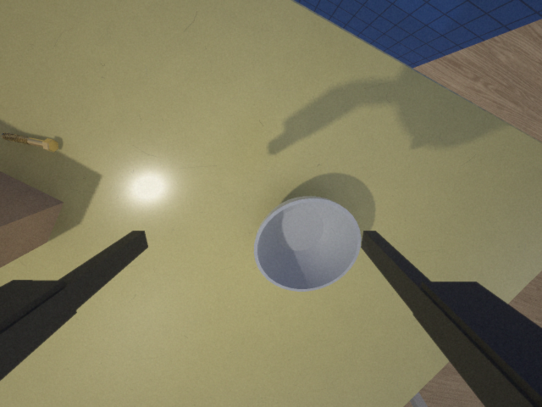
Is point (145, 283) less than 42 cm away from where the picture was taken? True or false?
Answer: True.
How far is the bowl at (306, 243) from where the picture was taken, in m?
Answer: I'd say 0.22 m.
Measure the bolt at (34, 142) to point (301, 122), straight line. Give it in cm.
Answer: 22 cm
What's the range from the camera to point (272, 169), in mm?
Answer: 190 mm.
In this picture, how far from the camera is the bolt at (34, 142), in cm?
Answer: Maybe 16 cm.
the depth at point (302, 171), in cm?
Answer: 19 cm.
